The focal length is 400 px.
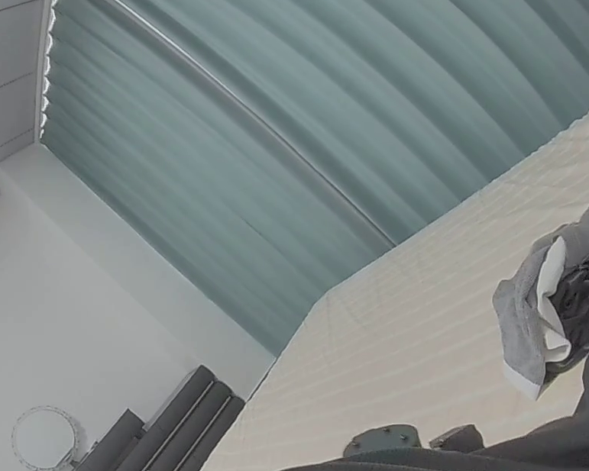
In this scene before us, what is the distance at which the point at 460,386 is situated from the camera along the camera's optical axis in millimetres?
653

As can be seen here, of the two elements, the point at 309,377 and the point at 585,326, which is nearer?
the point at 585,326

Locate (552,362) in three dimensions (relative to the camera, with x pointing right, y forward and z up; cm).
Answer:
(37.4, 49.7, -16.7)

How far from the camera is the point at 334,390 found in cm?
104.3

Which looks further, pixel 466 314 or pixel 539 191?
pixel 539 191

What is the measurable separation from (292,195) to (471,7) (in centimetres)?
128.5

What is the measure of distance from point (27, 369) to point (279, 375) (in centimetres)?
226.1

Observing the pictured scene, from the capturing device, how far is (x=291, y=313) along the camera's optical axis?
2.840m

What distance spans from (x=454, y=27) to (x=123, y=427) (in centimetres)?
294.8

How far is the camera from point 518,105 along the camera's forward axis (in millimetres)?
1481

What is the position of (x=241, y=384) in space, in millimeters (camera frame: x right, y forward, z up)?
(-417, 2990, -1182)

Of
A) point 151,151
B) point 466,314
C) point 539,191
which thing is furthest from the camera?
point 151,151

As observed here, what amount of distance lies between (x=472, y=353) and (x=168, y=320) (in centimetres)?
263.2

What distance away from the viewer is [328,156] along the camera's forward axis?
6.638ft

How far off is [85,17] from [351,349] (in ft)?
8.012

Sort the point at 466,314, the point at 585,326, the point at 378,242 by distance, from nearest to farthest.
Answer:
the point at 585,326, the point at 466,314, the point at 378,242

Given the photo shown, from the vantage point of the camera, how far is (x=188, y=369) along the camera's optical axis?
3.069 metres

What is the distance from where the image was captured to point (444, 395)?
0.667 metres

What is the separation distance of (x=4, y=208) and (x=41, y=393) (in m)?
1.707

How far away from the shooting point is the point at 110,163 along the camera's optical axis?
9.300 ft

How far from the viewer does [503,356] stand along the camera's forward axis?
628 millimetres

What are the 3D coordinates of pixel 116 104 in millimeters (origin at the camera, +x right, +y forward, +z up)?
(-1151, 2455, 903)
